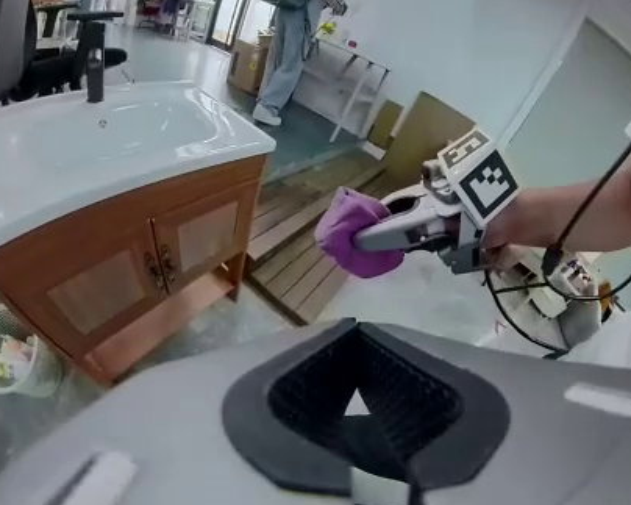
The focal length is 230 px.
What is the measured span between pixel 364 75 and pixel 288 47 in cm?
72.2

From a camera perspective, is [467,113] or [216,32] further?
[216,32]

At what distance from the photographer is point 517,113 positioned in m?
1.491

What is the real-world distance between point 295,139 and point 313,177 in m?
0.401

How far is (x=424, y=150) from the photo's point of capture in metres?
2.220

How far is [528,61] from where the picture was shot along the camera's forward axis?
1166 millimetres

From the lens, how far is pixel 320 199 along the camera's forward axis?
1.542m

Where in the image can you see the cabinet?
(130, 272)

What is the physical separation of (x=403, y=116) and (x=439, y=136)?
457 millimetres

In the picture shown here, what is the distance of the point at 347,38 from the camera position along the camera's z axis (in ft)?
5.974

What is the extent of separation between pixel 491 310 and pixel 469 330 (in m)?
0.437

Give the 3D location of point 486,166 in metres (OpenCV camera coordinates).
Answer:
(0.161, -0.077, 0.176)

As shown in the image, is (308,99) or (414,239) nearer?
(414,239)

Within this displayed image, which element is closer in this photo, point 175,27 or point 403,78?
point 403,78

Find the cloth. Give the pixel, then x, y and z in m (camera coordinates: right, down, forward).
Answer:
(352, 232), at (0.043, -0.024, 0.275)

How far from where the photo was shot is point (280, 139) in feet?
5.544

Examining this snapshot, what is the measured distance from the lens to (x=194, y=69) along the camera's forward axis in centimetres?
222.3

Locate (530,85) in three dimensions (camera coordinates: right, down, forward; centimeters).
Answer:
(200.5, -150.9, 128.1)

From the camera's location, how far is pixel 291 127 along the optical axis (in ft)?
6.337
